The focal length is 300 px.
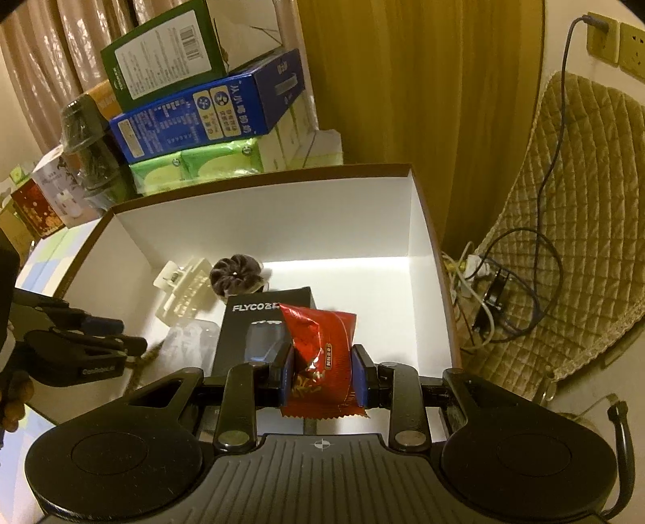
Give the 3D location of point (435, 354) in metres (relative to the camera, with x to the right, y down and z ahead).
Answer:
(0.069, 0.045, 0.169)

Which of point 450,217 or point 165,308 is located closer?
point 165,308

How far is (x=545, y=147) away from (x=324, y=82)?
0.423 m

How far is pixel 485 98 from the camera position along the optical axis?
0.464m

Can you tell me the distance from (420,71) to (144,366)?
2.038ft

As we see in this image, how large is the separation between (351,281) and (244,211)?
125mm

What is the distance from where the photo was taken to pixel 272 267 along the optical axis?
1.077ft

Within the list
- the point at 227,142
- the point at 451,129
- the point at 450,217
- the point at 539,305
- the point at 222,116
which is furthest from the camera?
the point at 450,217

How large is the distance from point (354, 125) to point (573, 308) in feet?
1.700

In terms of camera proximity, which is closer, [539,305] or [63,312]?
[63,312]

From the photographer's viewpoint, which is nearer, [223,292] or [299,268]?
[223,292]

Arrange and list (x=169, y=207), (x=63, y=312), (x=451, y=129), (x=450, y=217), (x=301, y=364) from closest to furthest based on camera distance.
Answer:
(x=301, y=364) < (x=63, y=312) < (x=169, y=207) < (x=451, y=129) < (x=450, y=217)

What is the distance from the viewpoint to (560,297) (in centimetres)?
39.8

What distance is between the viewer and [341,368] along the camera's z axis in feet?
0.408

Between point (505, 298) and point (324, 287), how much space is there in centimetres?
50.5

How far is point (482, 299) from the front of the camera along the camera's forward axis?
526 millimetres

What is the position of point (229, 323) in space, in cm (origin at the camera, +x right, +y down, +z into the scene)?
(-7.6, 3.6, 24.0)

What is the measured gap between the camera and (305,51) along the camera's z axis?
0.420 metres

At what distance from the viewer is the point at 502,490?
3.7cm

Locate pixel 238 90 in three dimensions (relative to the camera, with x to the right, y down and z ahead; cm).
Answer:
(-9.9, -22.6, 30.2)

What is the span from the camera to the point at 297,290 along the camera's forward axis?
250mm

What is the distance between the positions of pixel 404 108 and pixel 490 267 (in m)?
0.392

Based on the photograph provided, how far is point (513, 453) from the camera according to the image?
0.046 meters
